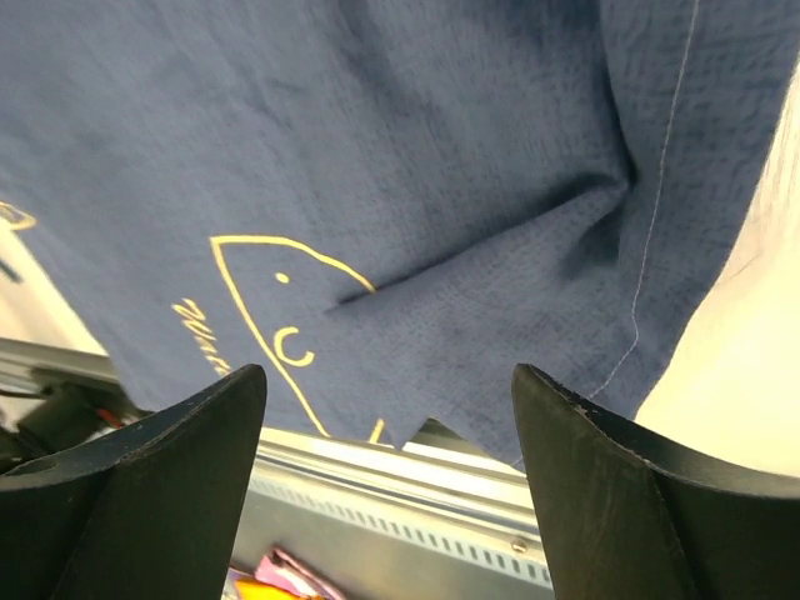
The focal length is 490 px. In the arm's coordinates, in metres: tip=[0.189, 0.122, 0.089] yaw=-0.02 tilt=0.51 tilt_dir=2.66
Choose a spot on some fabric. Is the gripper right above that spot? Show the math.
Fabric: pixel (390, 203)
Spot straight below the gripper: (470, 254)
Gap right in the image ~ -0.037 m
Gap up in the image ~ 0.015 m
Image right, in the arm's axes = (cos(yaw), sin(yaw)) = (cos(-0.02), sin(-0.02)) = (1.000, -0.020)
Image up, in the arm's axes = (-sin(yaw), cos(yaw)) = (0.020, 1.000)
Move = gap right * image right + gap up * image up = -0.037 * (1.000, -0.020) + 0.015 * (0.020, 1.000) = (-0.037, 0.016) m
Target = tip + move = (0.189, 0.122) + (-0.037, 0.016) = (0.152, 0.138) m
Length of the move = sqrt((-0.037)**2 + 0.016**2) = 0.040 m
Lined up (within 0.02 m)? 0.040 >= 0.02, so no
